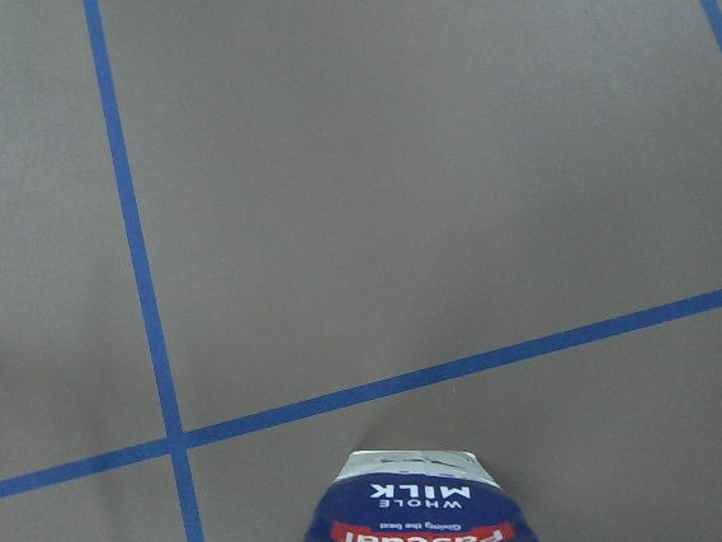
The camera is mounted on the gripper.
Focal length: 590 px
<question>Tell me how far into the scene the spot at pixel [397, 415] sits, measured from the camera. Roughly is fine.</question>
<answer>Maybe 354 mm.</answer>
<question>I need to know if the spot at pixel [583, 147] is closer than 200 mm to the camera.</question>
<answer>no</answer>
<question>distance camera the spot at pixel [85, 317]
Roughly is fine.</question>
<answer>377 mm or so.</answer>
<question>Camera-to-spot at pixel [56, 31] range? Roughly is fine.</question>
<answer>The depth is 415 mm.</answer>
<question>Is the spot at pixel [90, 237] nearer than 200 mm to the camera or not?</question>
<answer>no</answer>
